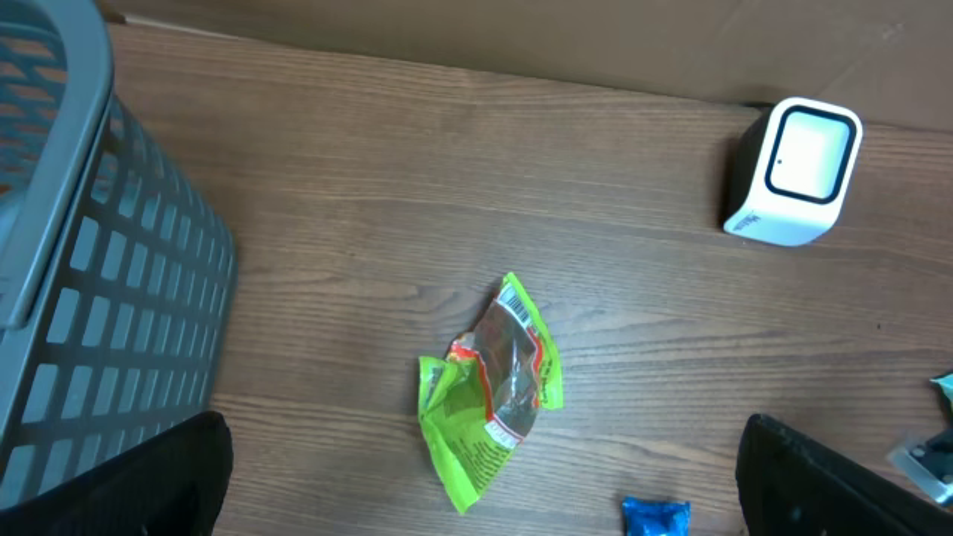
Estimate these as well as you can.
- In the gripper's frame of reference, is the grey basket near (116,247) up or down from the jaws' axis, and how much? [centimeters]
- down: 3.7 cm
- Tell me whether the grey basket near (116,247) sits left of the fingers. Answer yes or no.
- yes
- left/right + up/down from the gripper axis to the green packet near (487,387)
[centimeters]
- right: 0.7 cm / down: 19.4 cm
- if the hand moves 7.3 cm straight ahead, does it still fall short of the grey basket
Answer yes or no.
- yes
